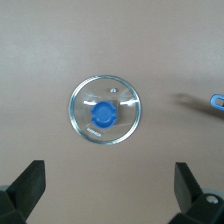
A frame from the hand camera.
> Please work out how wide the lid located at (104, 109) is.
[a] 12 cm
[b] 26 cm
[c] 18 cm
c
